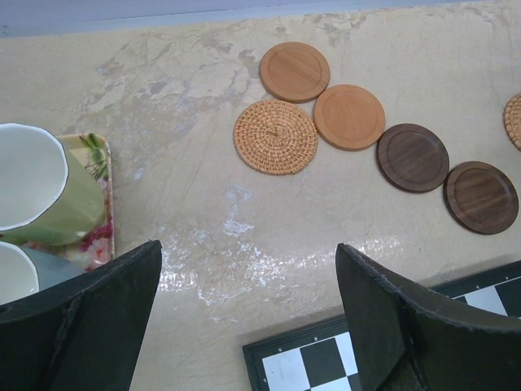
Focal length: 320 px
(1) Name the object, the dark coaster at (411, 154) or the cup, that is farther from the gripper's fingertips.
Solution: The dark coaster.
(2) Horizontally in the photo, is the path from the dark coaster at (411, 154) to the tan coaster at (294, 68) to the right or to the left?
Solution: Left.
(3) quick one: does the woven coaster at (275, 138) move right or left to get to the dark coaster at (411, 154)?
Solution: Right.
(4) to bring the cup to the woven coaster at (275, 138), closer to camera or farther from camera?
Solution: Farther.
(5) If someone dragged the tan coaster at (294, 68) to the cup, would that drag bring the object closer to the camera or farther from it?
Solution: Closer.
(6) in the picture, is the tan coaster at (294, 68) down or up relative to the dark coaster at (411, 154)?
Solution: Up.
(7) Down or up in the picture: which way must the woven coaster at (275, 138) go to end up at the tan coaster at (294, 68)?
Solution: Up.
